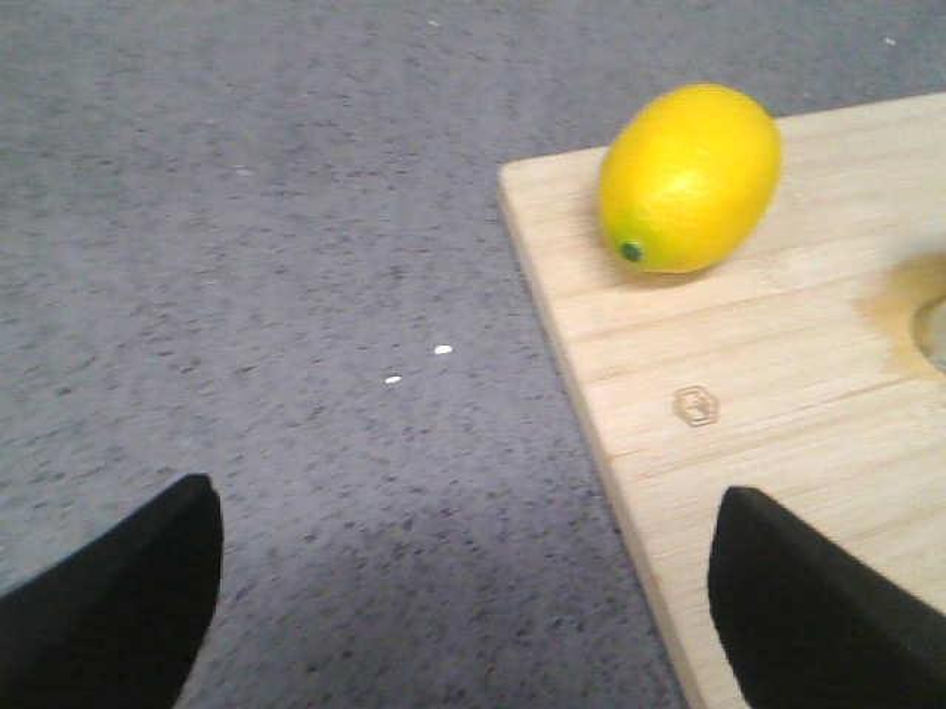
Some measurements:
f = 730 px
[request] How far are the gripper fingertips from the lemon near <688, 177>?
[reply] 18.5 cm in a straight line.
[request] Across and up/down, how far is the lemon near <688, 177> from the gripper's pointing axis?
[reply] You'd move 7.9 cm right and 2.9 cm up.
